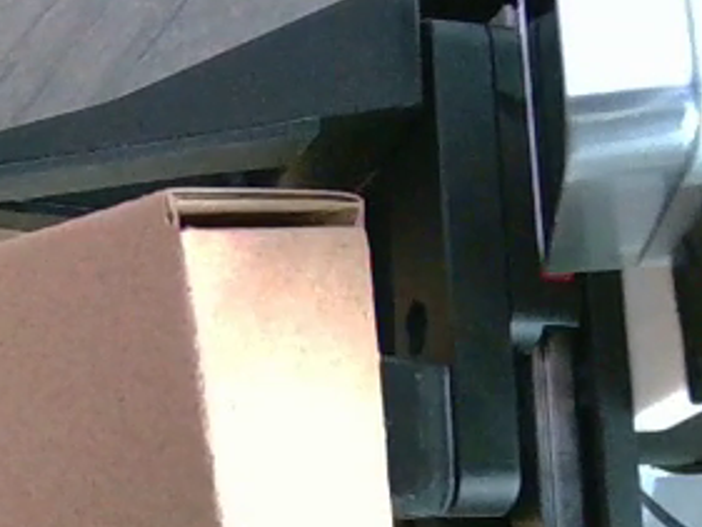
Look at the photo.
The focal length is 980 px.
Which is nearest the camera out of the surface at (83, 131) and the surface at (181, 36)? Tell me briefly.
The closer one is the surface at (83, 131).
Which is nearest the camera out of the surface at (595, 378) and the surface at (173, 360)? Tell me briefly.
The closer one is the surface at (173, 360).
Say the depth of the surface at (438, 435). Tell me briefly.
129 millimetres.
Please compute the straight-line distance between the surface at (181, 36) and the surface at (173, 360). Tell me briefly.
Estimated: 209 millimetres.
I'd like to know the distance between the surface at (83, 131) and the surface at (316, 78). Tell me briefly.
Around 34 millimetres, point to point.
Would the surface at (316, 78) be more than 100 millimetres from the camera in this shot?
Yes.
